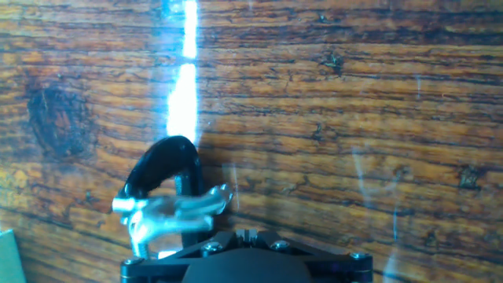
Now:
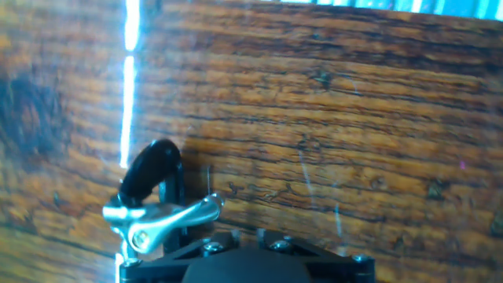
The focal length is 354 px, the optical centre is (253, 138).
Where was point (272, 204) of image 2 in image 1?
[290, 198]
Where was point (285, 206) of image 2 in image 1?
[304, 199]
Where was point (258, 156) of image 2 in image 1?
[274, 149]
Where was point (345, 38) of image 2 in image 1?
[353, 18]
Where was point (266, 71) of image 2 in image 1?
[275, 60]
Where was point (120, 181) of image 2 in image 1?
hidden
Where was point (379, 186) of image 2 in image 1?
[404, 176]
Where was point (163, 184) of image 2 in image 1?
[179, 178]
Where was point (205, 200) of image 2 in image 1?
[211, 192]
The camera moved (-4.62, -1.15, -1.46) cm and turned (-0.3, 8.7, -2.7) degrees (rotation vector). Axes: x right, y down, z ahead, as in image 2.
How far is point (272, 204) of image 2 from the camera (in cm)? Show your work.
In image 1: (290, 198)
Lens distortion: small
Corrected for the turn = (290, 198) rotated by (0.3, -8.7, 2.7) degrees = (233, 196)
Parallax in x = 233 - 272 = -39 px
Pixels from centre = 233 - 253 = -20 px
Depth = (focal length * move right - pixels from centre * move ahead) / parallax = (354 * (-4.62) - (-20) * (-1.46)) / (-39) = (-1635.48 - 29.2) / (-39) = -1664.68 / (-39) = 42.7 cm
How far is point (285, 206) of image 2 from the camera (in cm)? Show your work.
In image 1: (304, 199)
Lens distortion: small
Corrected for the turn = (304, 199) rotated by (0.3, -8.7, 2.7) degrees = (247, 198)
Parallax in x = 247 - 285 = -38 px
Pixels from centre = 247 - 253 = -6 px
Depth = (focal length * move right - pixels from centre * move ahead) / parallax = (354 * (-4.62) - (-6) * (-1.46)) / (-38) = (-1635.48 - 8.76) / (-38) = -1644.24 / (-38) = 43.3 cm
